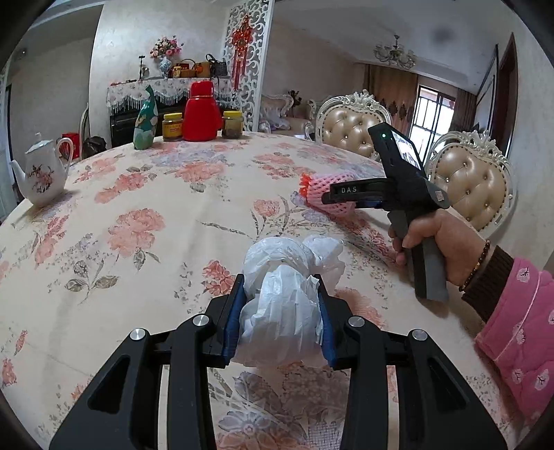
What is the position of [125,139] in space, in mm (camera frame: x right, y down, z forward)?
(-1597, -932, 1653)

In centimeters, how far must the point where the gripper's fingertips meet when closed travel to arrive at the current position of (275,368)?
7.2

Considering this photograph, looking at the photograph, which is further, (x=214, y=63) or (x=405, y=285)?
(x=214, y=63)

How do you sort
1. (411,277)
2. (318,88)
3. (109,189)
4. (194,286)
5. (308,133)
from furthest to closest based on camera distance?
(318,88), (308,133), (109,189), (411,277), (194,286)

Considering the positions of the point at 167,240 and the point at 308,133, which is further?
the point at 308,133

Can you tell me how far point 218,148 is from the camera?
635 mm

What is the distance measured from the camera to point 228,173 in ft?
1.501

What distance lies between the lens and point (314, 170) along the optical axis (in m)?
0.548

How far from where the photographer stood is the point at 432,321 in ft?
0.581

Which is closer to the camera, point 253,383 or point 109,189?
point 253,383

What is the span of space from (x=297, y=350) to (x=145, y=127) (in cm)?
79.6

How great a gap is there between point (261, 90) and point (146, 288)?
2.504 metres

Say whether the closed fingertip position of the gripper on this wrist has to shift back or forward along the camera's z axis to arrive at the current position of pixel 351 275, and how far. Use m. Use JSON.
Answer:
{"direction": "forward", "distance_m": 0.104}

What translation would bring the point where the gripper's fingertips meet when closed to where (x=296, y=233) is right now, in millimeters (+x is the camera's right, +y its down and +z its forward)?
(24, -28, 163)

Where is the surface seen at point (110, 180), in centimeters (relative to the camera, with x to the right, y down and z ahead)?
(-40.1, -11.5, 38.1)

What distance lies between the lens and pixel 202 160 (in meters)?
0.527

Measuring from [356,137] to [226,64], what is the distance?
222.3 centimetres

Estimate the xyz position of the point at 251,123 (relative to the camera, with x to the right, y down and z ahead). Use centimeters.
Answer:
(-33.1, -126.0, 231.3)

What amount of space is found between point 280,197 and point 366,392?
1.182 ft

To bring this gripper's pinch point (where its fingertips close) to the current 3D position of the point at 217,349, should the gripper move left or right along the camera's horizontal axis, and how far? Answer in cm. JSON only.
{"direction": "left", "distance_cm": 2.1}

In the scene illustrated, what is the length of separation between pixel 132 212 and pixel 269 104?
3.408 metres

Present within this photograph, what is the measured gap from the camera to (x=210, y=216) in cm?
30.6

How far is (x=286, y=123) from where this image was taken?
10.122ft

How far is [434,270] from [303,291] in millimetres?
182

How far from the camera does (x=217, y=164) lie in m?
0.501

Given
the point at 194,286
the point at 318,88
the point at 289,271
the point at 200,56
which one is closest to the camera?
the point at 289,271

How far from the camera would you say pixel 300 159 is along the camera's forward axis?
0.616 metres
